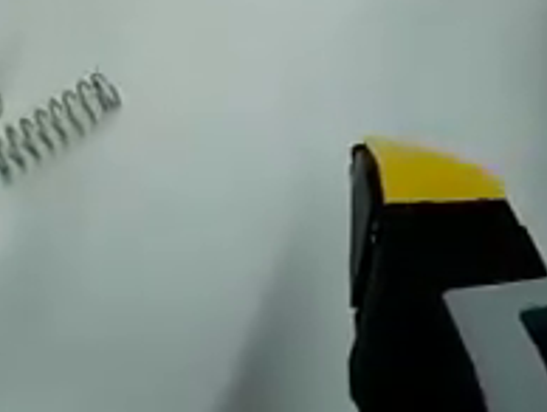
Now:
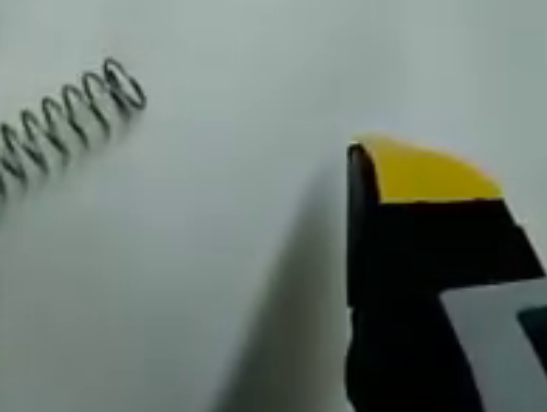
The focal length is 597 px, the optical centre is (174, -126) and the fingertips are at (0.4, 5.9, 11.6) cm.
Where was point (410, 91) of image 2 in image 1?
[376, 95]
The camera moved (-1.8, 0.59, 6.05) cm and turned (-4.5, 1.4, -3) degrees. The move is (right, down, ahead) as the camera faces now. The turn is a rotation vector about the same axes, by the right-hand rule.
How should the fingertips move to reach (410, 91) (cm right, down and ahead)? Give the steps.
Match in image 1: (376, 95)
Lens distortion: too large to triangulate
Estimated depth ~ 15.2 cm
Right of the camera ~ 6.7 cm
Down from the camera ~ 6.1 cm
Offset = (right, down, depth) - fingertips = (6.7, 6.1, 15.2) - (0.4, 5.9, 11.6) = (6.3, 0.2, 3.6) cm
Between the fingers? no
